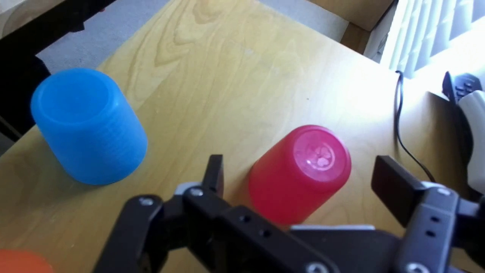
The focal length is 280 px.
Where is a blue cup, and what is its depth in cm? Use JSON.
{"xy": [85, 116], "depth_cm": 18.6}
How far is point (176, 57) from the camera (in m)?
0.33
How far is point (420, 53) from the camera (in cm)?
57.2
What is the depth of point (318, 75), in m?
0.36
